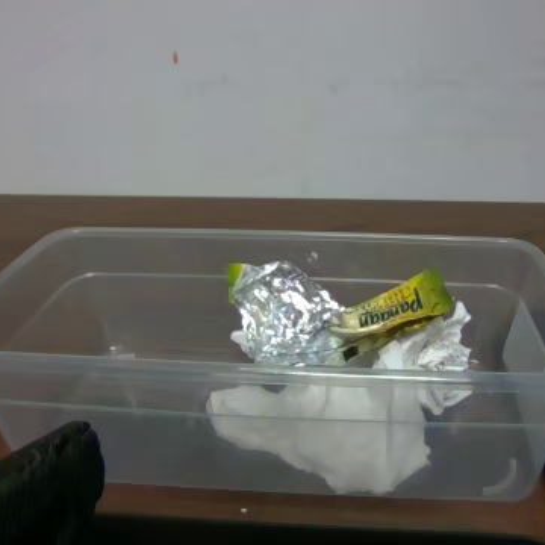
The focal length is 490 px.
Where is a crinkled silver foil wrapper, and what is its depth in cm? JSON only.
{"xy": [289, 309], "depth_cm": 31.5}
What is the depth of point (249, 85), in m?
0.540
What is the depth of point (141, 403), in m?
0.231
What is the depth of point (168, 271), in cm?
33.2
